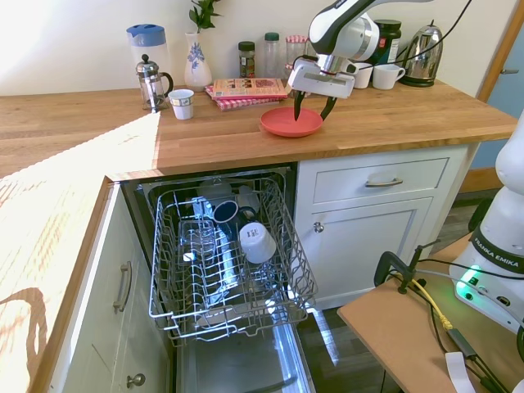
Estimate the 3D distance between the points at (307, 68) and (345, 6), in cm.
22.7
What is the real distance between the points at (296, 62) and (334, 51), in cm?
14.8
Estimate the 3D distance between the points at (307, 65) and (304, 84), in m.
0.053
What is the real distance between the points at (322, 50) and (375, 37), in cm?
13.4
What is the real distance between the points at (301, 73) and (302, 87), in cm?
4.1
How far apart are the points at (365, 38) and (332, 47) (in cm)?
8.6
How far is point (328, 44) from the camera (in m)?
0.760
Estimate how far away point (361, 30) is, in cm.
77.0
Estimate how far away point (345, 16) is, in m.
0.700
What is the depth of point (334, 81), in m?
0.959
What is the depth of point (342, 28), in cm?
72.9
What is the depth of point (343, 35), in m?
0.753
